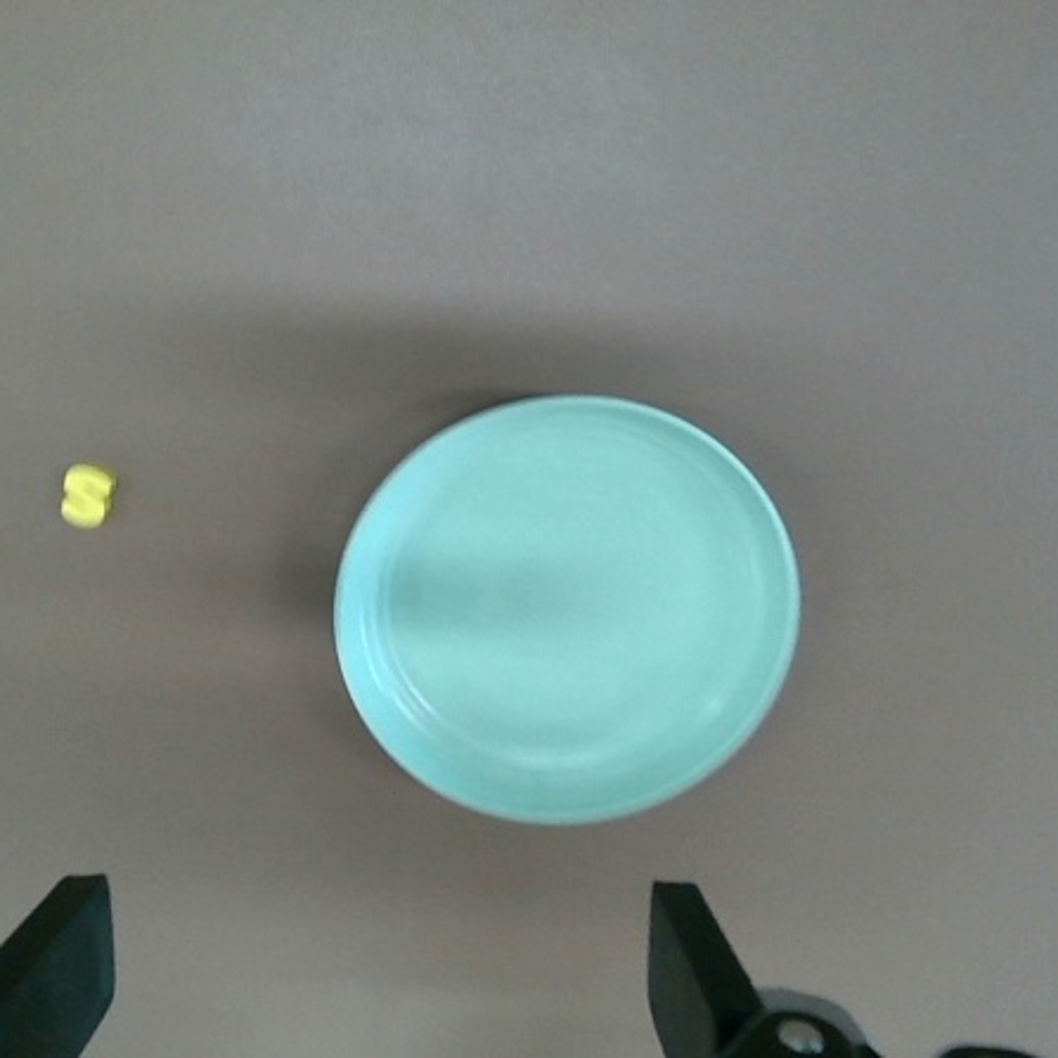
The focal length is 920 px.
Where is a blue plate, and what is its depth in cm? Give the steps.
Location: (569, 585)
Endpoints: (337, 609), (798, 609)
Apparent size = 798 - 337 = 461 px
Real size: about 19.8 cm
Distance = focal length * real size / apparent size = 920 * 19.8 / 461 = 39.5 cm
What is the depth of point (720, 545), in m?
0.399
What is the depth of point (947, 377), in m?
0.380
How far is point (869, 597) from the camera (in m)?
0.414
